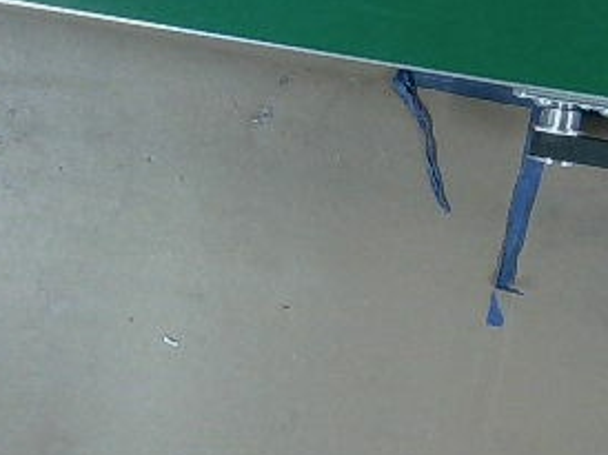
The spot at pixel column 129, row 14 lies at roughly 37.4 centimetres from the camera.
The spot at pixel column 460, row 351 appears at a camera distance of 45.5 centimetres.
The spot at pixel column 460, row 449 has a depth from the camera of 46.1 centimetres.
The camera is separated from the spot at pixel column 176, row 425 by 47.0 centimetres.
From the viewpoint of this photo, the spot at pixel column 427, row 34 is 36.7 centimetres away.
